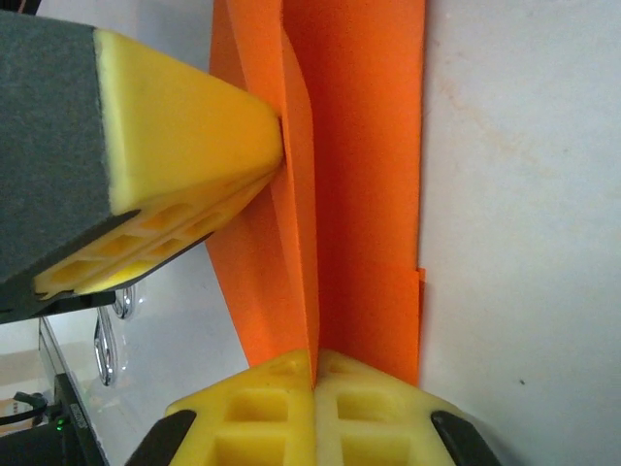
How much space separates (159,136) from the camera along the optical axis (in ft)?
0.23

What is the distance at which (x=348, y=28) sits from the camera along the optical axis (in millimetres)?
86

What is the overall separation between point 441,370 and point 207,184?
5.9 cm

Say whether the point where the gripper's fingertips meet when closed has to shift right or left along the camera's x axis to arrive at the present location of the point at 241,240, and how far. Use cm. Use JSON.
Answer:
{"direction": "left", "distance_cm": 2.4}

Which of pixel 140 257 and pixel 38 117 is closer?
pixel 38 117

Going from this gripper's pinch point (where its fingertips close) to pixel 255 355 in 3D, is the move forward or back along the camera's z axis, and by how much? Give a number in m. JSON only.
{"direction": "forward", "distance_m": 0.028}

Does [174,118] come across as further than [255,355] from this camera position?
No

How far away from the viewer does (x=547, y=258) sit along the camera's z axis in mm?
61

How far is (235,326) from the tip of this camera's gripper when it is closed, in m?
0.05

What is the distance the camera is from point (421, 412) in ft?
0.21

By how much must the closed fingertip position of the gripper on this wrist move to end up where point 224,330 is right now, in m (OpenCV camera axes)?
(-0.033, 0.003, 0.050)

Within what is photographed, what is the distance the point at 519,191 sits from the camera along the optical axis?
0.07 meters

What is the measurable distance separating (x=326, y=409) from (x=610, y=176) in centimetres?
5.7

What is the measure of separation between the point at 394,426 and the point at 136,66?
0.08 metres

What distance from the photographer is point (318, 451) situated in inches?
2.16

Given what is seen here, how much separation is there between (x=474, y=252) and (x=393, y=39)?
47mm

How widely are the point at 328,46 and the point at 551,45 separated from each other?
0.156 feet

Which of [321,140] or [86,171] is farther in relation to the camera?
[321,140]

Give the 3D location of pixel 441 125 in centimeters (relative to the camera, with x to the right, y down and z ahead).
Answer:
(2.7, -2.1, 7.6)

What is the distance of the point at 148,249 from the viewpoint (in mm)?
91

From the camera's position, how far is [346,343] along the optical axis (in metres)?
0.09

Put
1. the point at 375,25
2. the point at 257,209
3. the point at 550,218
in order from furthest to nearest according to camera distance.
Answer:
the point at 257,209, the point at 375,25, the point at 550,218

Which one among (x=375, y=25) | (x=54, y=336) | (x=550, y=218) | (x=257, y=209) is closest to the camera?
(x=550, y=218)

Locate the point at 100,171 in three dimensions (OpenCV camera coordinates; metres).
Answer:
(-0.036, -0.011, 0.066)

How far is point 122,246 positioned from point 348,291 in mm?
52

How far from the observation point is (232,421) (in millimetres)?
62

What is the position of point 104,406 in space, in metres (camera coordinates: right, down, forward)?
(-0.157, 0.133, 0.290)
